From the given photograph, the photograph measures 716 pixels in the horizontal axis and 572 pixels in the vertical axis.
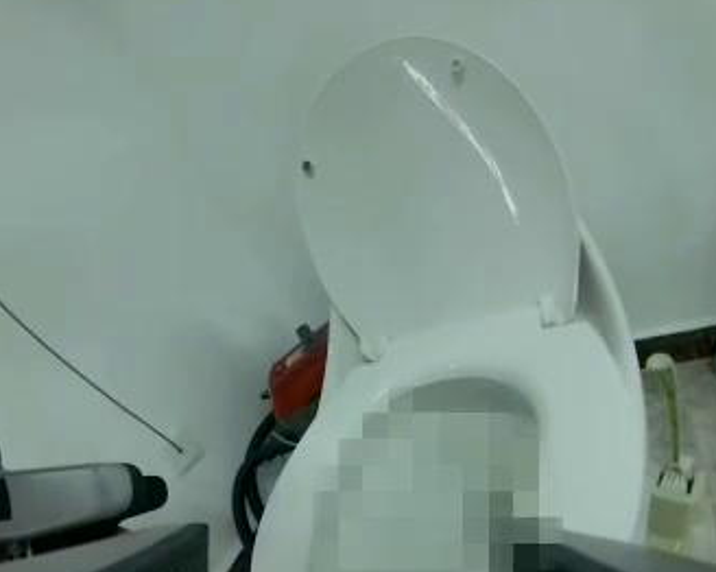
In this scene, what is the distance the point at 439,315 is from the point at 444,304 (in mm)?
17

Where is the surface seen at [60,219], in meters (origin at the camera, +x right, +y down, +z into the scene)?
(-0.698, -0.199, 0.634)

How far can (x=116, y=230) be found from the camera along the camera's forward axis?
747mm

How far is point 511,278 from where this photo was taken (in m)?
0.390

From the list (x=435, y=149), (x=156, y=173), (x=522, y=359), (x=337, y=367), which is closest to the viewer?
(x=522, y=359)

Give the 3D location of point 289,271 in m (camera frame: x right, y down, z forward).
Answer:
(-0.219, -0.049, 1.055)

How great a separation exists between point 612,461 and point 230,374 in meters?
0.883

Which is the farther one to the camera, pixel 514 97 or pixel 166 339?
pixel 166 339

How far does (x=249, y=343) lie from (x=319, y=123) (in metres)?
0.684

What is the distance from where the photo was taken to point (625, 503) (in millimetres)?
153

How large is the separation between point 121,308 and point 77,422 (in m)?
0.285

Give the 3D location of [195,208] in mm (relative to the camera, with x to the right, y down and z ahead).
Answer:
(-492, -254, 967)

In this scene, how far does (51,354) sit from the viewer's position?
1.734ft

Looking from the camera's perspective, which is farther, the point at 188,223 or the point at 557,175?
the point at 188,223

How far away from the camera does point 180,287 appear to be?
84.0cm

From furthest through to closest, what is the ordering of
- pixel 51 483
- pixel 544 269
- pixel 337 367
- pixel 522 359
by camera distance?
pixel 337 367 > pixel 544 269 > pixel 522 359 > pixel 51 483

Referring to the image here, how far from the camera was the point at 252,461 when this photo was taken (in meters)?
0.728

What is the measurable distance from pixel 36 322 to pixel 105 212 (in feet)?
1.094

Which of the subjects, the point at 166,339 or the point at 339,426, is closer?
the point at 339,426

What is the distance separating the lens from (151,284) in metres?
0.775

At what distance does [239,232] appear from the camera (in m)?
1.065

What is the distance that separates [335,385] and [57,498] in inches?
16.35

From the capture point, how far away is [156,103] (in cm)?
96.6
